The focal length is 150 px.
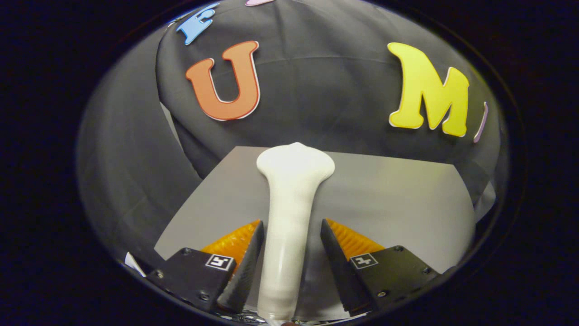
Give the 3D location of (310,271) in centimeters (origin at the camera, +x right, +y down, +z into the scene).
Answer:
(1.5, 10.2, 8.8)

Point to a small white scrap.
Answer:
[135,263]

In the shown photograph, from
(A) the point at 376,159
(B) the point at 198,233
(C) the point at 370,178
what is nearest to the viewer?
(B) the point at 198,233

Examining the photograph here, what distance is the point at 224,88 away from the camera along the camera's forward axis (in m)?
0.33

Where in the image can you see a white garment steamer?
[289,199]

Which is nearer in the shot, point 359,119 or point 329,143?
point 359,119

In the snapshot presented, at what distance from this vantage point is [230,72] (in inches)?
11.32

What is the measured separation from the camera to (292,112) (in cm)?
36.3

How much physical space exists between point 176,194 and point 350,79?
77.4cm

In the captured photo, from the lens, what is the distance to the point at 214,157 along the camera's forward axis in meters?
0.52

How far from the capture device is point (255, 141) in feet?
1.48

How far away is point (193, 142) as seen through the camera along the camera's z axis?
47.0 cm

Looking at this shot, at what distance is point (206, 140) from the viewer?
453 mm

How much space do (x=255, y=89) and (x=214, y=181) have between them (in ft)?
0.96

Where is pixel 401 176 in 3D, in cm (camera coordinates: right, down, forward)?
(14.7, 1.8, 15.7)

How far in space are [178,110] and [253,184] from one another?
0.48 meters

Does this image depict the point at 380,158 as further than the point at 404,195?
Yes

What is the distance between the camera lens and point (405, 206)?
0.12 metres

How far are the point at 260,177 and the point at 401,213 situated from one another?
17.5cm
